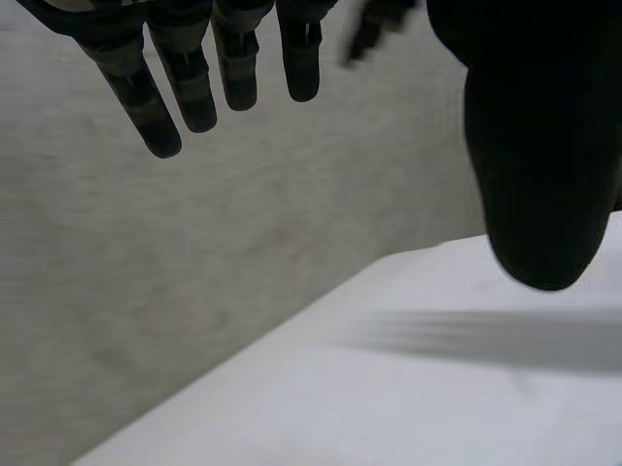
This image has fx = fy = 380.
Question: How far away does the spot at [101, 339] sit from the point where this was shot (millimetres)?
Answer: In this image, the depth of the spot at [101, 339] is roughly 579 millimetres.

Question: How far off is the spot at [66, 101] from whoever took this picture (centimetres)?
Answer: Relative to the camera, the spot at [66, 101] sits at a depth of 60.2 centimetres.

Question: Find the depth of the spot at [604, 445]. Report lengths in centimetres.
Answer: The spot at [604, 445] lies at roughly 22.1 centimetres from the camera.

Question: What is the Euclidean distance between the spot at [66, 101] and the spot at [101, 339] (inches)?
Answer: The distance of the spot at [66, 101] from the spot at [101, 339] is about 15.0 inches.

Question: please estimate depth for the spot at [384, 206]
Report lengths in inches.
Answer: From the viewpoint of this photo, the spot at [384, 206] is 38.7 inches away.

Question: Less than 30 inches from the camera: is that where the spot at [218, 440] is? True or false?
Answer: true

